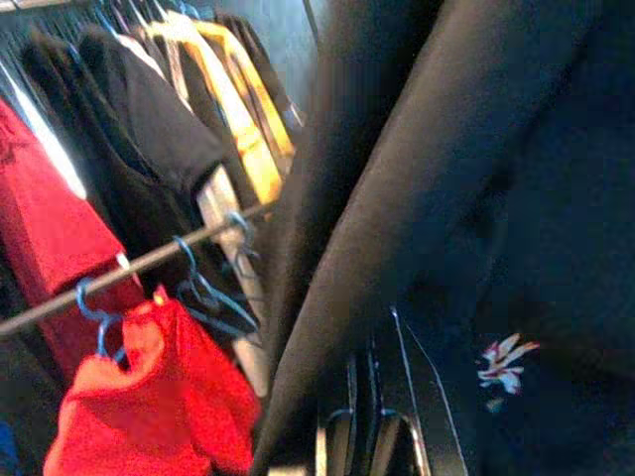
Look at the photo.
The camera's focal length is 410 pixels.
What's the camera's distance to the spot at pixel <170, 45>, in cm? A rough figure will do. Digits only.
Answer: 75
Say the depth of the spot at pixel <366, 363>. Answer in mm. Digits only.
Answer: 75
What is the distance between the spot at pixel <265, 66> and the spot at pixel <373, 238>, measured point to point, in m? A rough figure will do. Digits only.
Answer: 0.87
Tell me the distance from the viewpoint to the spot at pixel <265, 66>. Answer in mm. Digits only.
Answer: 853
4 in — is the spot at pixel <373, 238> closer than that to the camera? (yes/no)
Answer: Yes
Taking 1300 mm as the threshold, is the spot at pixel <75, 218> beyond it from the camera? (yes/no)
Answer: No
